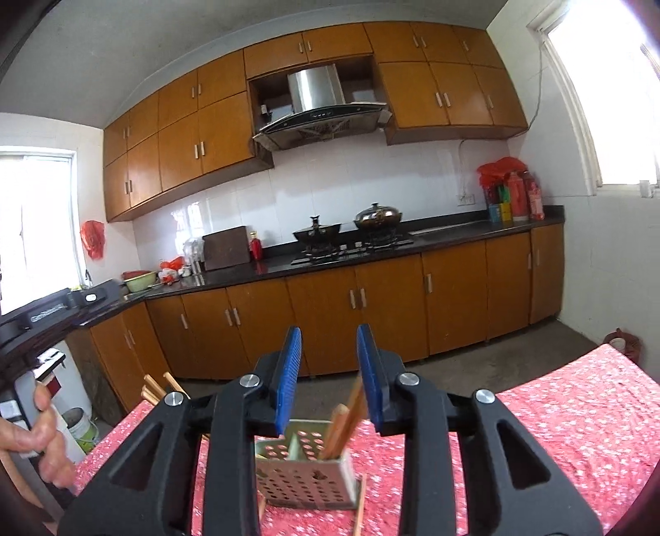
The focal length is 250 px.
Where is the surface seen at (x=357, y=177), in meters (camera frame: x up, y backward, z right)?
(0.701, -1.871, 0.210)

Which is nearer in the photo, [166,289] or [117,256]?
[166,289]

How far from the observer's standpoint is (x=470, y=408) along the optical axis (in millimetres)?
61

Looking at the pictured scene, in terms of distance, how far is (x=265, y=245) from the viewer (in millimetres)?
2020

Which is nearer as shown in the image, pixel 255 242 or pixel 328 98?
pixel 328 98

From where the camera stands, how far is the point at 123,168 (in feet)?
5.20

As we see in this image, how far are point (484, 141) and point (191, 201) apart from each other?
266.4 centimetres

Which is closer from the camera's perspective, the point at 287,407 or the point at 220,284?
the point at 287,407

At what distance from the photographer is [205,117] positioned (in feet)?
4.83

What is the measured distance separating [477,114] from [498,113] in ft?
0.67

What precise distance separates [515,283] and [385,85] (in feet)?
5.14

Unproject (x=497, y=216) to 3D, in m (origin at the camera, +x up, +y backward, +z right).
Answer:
(0.397, -1.629, 1.294)

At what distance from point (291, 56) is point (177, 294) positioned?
1.88 m

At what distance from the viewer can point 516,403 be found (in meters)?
0.33

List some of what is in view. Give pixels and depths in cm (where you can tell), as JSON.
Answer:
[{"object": "red flowered tablecloth", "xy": [578, 411]}, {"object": "perforated utensil holder", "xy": [304, 478], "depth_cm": 21.7}]

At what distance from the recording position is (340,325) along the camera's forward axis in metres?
1.48

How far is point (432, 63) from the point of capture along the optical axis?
1.28 meters

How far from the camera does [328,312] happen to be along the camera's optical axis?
1469 mm
